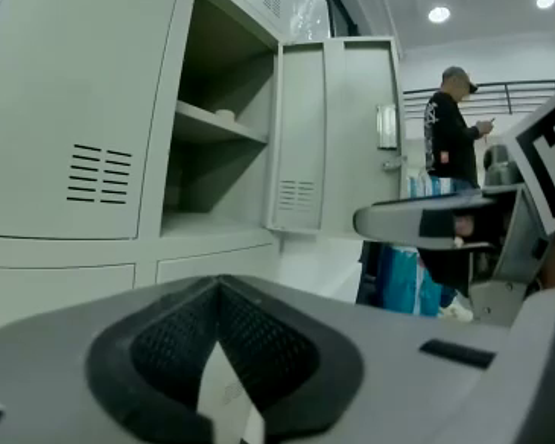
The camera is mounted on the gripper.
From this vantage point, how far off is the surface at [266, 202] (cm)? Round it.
48 cm
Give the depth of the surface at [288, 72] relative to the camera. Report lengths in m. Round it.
0.44 m
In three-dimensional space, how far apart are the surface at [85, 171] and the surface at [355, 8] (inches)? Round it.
219 in
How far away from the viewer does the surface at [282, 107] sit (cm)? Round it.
45 cm
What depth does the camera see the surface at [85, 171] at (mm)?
175 mm
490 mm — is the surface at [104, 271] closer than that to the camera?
Yes
